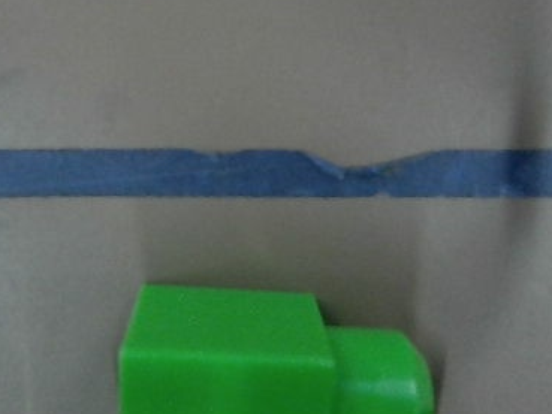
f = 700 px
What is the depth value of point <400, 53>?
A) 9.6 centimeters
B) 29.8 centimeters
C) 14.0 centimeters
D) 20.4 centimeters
C
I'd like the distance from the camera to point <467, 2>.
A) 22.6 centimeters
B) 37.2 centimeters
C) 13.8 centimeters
C
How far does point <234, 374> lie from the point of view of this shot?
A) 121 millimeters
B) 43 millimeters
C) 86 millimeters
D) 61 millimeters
A
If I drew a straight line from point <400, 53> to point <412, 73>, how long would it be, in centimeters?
0.5 centimeters
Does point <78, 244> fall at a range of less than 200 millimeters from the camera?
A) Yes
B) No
A
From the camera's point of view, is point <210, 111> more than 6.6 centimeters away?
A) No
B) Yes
B
